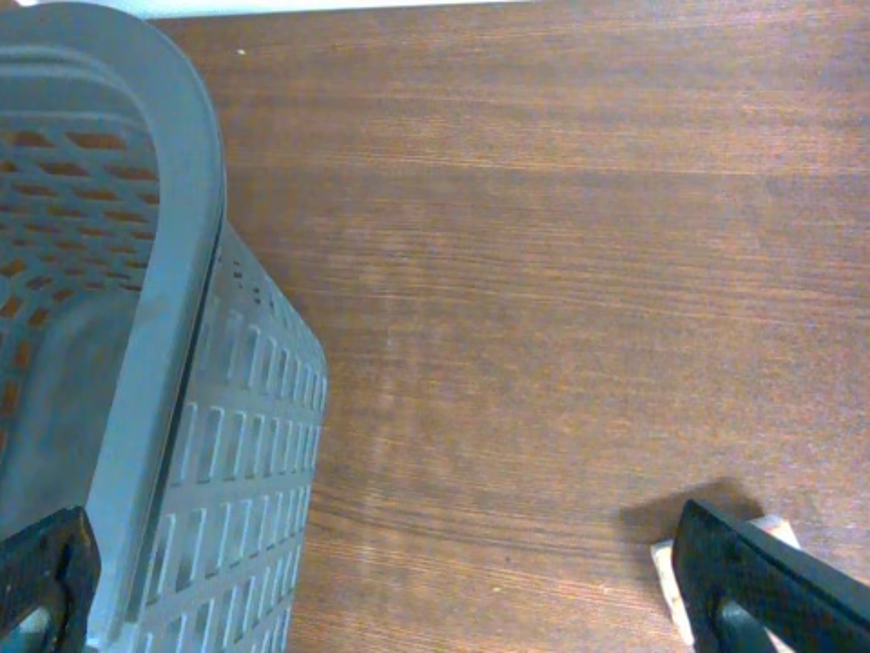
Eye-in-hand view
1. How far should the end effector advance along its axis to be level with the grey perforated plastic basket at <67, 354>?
The grey perforated plastic basket at <67, 354> is 12.8 inches ahead.
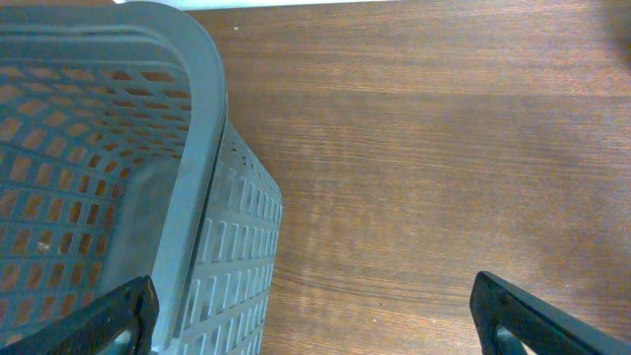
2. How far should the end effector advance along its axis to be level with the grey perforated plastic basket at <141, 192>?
The grey perforated plastic basket at <141, 192> is 12.8 inches ahead.
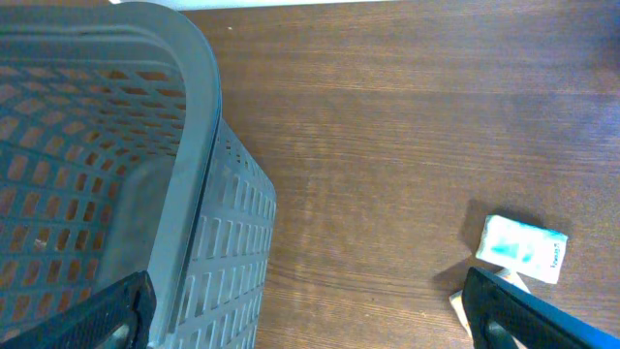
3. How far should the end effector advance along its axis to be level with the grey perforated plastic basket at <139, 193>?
The grey perforated plastic basket at <139, 193> is 12.7 inches ahead.
